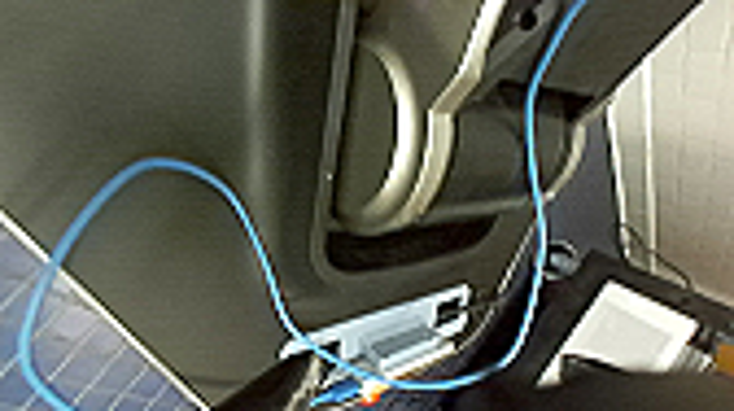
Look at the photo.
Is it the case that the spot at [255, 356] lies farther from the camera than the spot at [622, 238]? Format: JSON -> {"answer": false}
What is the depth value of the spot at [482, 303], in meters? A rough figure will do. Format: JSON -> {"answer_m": 0.42}
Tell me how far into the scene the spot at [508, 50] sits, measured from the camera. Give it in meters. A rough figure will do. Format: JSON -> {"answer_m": 0.17}
